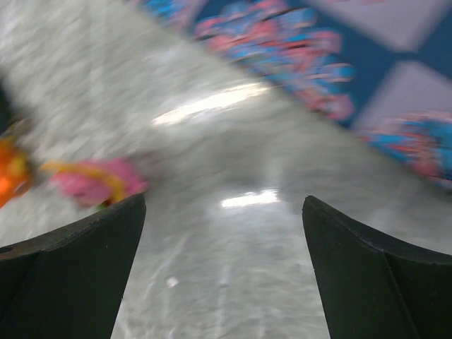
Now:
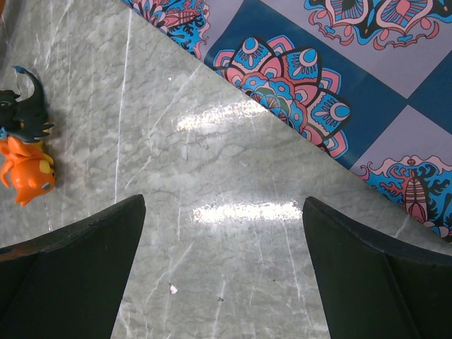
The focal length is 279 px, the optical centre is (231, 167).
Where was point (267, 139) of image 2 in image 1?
[261, 111]
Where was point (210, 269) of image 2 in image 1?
[209, 256]
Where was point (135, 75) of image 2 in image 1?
[110, 56]
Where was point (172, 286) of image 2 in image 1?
[171, 279]
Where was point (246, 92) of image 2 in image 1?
[237, 60]
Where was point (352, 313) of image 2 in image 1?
on the gripper
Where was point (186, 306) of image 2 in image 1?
[187, 298]
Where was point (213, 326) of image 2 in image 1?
[218, 315]
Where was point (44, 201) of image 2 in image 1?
[20, 204]
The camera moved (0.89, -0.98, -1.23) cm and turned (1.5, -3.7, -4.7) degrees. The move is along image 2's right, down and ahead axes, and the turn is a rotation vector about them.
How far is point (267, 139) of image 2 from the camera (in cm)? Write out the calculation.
Match in image 1: (261, 111)
Lens distortion: small
Corrected for the turn = (261, 111) rotated by (-1.5, 3.7, 4.7) degrees = (283, 121)
Disparity in y = 121 - 139 = -18 px
Pixels from centre = 121 - 167 = -46 px
Depth = (focal length * move down - pixels from centre * move ahead) / disparity = (279 * (-0.98) - (-46) * (-1.23)) / (-18) = (-273.42 - 56.58) / (-18) = -330 / (-18) = 18.3 cm
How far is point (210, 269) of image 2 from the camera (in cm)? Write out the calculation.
Match in image 1: (209, 256)
Lens distortion: small
Corrected for the turn = (209, 256) rotated by (-1.5, 3.7, 4.7) degrees = (219, 262)
Disparity in x = 219 - 210 = 9 px, too small to triangulate
Estimated depth ≈ 22.7 cm
